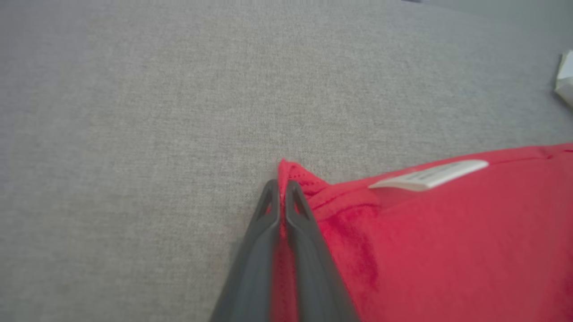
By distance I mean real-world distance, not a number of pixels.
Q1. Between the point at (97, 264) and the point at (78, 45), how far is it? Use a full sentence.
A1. The 3D distance between the point at (78, 45) and the point at (97, 264) comes to 0.136 m.

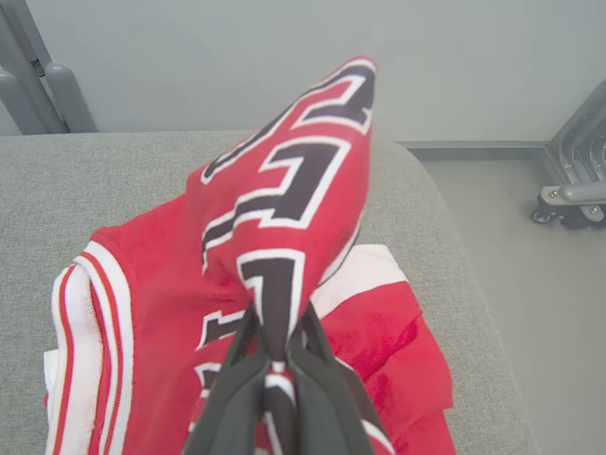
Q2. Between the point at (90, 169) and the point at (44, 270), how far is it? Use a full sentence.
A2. The 3D distance between the point at (44, 270) and the point at (90, 169) comes to 0.095 m.

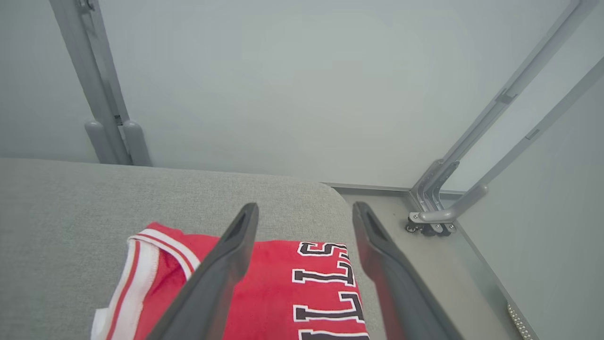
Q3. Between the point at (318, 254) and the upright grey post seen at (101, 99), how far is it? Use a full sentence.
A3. The 3D distance between the upright grey post seen at (101, 99) and the point at (318, 254) comes to 0.561 m.

